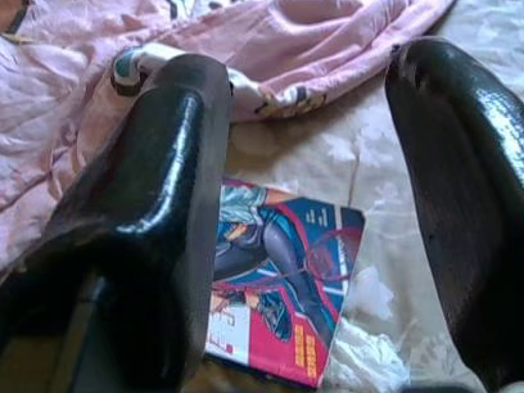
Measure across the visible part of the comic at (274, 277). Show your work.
Physical span ≈ 14.1 cm
Edges: (252, 369), (295, 196)
Apparent span = sqrt((295 - 252)^2 + (369 - 196)^2) = 178 px
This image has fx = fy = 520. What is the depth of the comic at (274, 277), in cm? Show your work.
Distance = focal length * physical span / apparent span = 520 * 14.1 / 178 = 41.2 cm
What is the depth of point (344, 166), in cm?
48.0
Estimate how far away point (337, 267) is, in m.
0.40
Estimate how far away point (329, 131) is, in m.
0.51
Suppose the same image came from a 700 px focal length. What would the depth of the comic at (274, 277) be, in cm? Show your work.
Distance = focal length * physical span / apparent span = 700 * 14.1 / 178 = 55.4 cm
